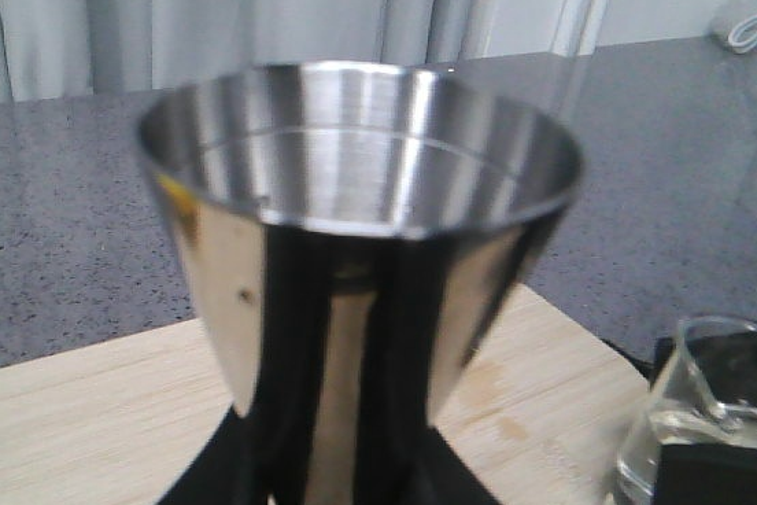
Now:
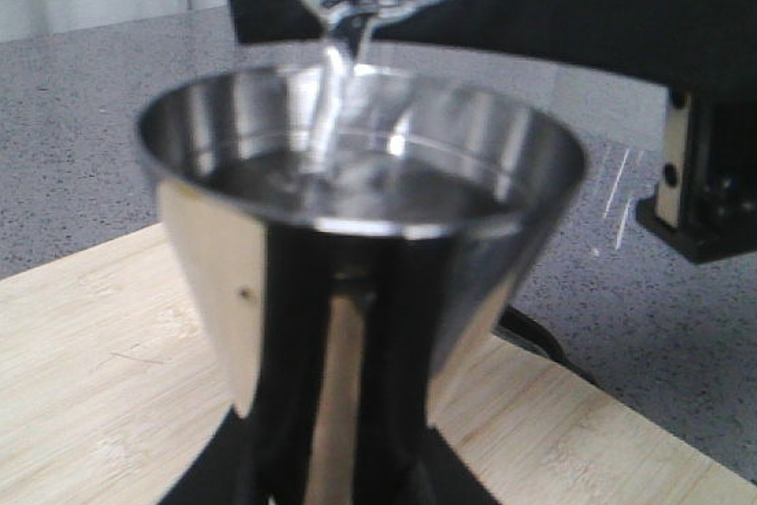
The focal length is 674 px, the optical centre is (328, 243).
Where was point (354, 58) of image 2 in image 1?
moved
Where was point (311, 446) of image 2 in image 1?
on the gripper
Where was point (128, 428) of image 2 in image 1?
hidden
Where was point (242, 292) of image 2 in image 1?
moved
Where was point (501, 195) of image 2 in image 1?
moved
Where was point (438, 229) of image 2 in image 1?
moved
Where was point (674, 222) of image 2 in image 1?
moved
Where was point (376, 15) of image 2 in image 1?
moved
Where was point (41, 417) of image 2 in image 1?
hidden
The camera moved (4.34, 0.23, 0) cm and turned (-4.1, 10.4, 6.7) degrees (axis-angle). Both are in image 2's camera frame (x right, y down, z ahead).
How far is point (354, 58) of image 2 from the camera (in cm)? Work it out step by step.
Same point in image 1: it moved, so can't triangulate
Depth ≈ 9.6 cm
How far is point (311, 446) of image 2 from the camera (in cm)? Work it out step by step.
Same point in image 1: it moves with the camera, so can't triangulate
Depth ≈ 7.7 cm
